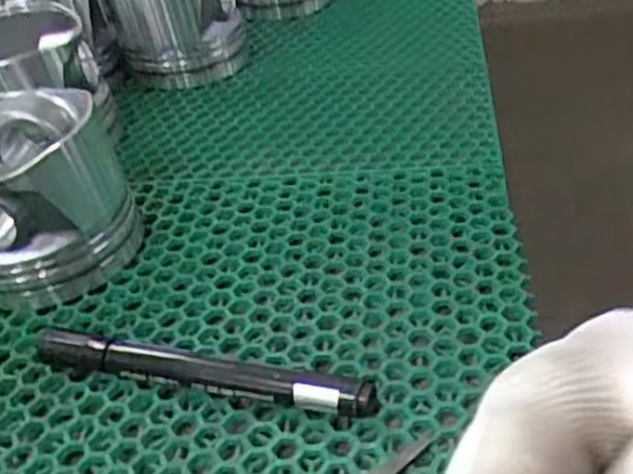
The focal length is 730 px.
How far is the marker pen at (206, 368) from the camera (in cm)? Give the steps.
Opposite edges: (37, 347), (379, 406)
True size parallel to the image plane ≈ 14.2 cm
Size in pixels = √((379 - 37)² + (406 - 347)²) = 347 px
Depth = focal length × true size / size in pixels = 730 × 14.2 / 347 = 29.9 cm
